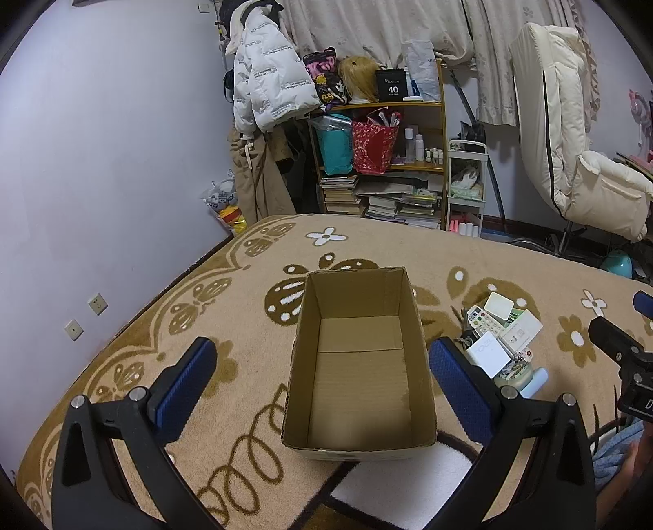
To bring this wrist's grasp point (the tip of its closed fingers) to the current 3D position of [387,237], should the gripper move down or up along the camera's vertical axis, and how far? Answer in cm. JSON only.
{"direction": "up", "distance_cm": 10.8}

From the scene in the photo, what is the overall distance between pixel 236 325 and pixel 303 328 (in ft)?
0.64

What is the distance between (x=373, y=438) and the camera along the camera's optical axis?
0.840 feet

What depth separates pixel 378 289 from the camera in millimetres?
371

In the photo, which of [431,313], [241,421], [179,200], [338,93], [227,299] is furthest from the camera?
[179,200]

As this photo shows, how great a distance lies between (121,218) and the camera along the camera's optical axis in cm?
92.0

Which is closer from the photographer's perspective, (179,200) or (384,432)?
(384,432)

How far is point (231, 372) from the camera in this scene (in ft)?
1.18

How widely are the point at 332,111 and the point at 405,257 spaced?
3.010ft

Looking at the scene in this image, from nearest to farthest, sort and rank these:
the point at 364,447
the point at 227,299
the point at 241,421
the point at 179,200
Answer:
the point at 364,447, the point at 241,421, the point at 227,299, the point at 179,200

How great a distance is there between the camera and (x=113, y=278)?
3.045 feet

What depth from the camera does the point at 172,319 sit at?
0.48 metres

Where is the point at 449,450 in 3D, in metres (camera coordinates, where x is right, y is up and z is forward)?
(0.158, -0.230, 0.221)

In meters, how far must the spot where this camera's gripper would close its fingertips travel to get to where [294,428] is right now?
0.17

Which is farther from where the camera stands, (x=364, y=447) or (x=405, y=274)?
(x=405, y=274)

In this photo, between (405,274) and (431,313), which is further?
(431,313)

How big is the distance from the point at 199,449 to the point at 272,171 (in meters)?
1.27

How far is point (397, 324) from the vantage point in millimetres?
393

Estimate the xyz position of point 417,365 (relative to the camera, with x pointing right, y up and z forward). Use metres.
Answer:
(0.114, -0.121, 0.274)

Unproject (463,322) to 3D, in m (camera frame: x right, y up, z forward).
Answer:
(0.240, -0.096, 0.375)

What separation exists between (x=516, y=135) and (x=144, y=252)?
2053 millimetres

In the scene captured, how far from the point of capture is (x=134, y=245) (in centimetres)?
101.0

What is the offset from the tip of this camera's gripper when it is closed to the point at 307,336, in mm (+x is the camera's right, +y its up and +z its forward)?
(-20, -58, 195)

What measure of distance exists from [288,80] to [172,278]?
1.16m

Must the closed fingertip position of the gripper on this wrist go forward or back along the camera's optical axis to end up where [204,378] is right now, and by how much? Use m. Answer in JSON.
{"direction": "back", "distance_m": 0.041}

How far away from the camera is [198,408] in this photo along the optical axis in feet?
1.01

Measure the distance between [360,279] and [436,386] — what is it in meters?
0.19
